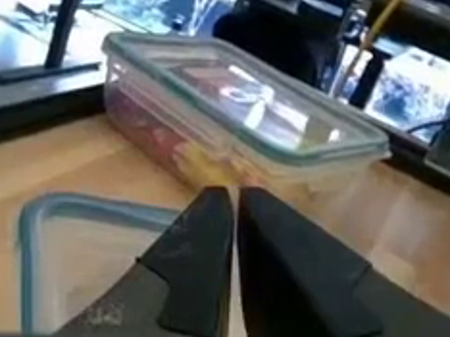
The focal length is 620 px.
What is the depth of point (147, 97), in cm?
54.2
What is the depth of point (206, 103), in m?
0.495
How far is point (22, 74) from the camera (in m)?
2.822
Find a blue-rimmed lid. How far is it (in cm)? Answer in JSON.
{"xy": [302, 129], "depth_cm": 56.7}
